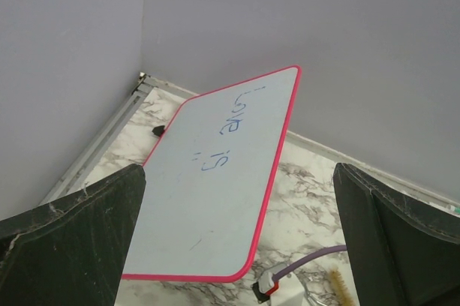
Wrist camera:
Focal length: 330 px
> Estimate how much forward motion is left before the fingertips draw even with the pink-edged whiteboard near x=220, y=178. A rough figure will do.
Approximately 17 centimetres.
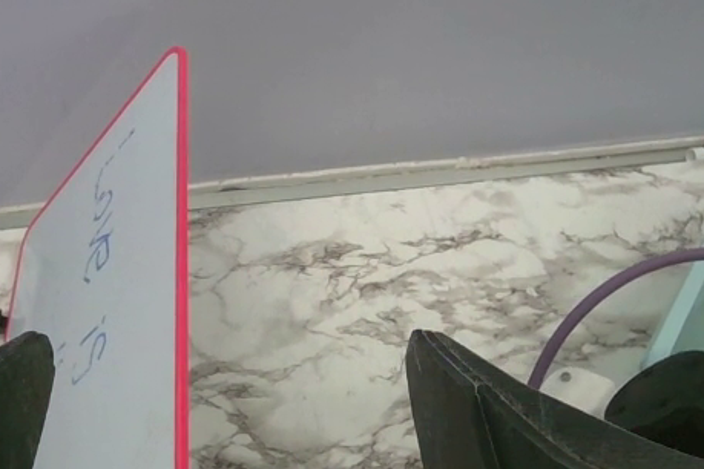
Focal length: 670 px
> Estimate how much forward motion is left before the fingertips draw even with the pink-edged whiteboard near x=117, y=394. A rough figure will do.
Approximately 11 centimetres.
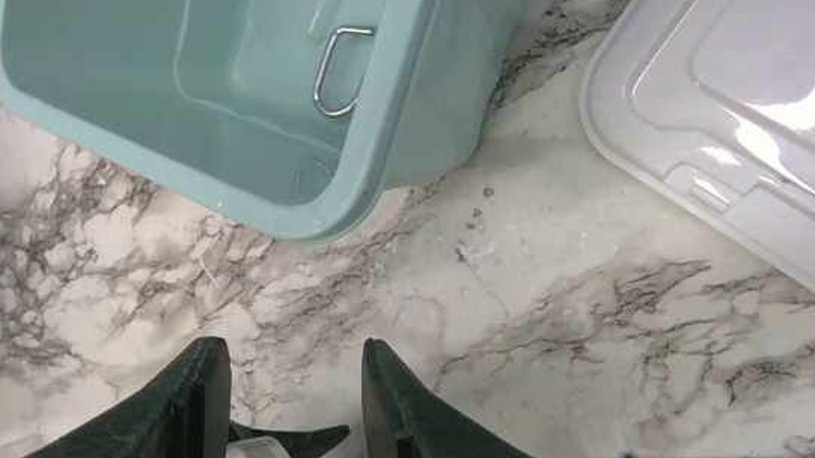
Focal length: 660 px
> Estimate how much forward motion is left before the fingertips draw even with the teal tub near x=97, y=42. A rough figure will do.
Approximately 22 centimetres.
